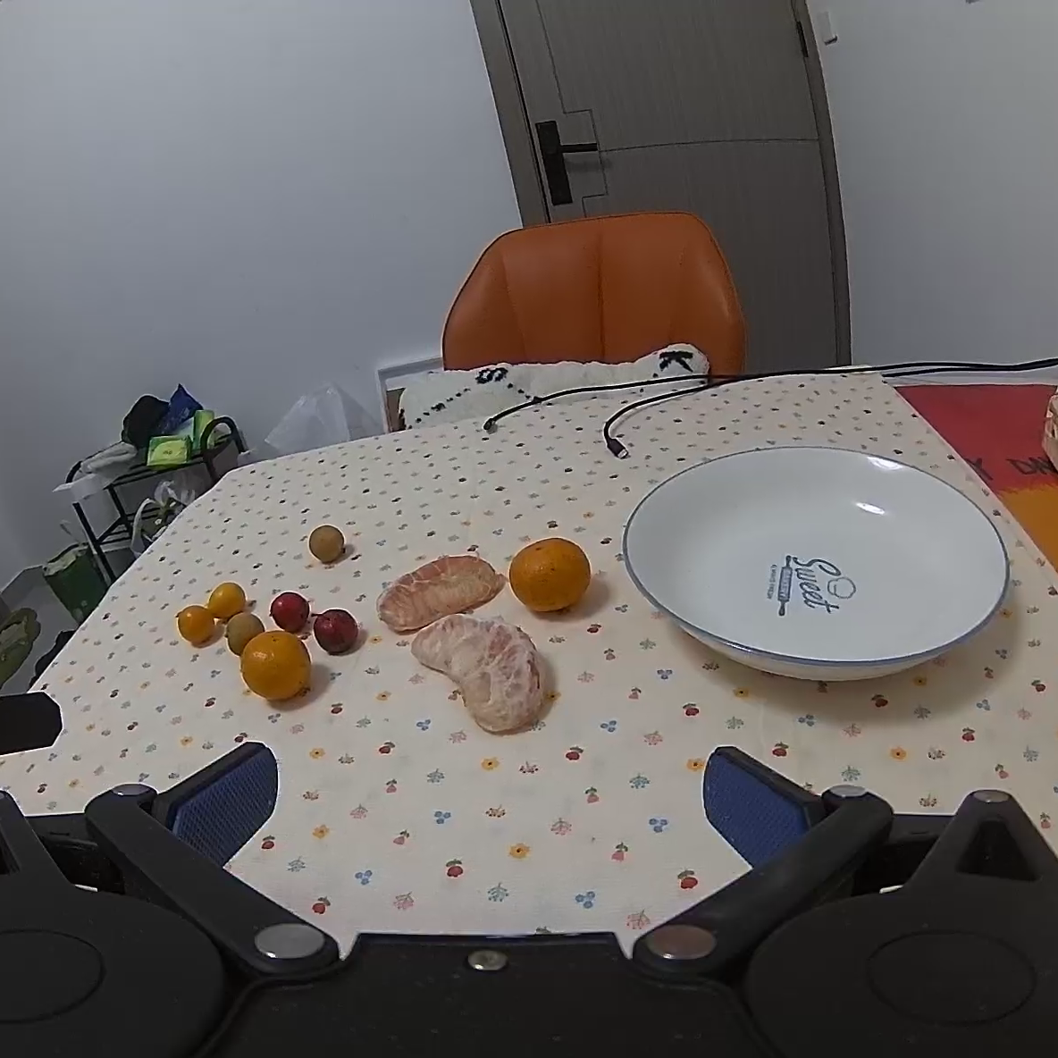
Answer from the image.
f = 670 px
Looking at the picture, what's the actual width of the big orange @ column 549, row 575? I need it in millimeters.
44 millimeters.
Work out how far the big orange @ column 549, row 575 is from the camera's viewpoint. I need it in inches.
13.8 inches.
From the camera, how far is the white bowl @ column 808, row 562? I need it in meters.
0.346 meters.
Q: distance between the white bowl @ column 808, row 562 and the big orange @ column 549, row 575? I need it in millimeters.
148 millimeters.
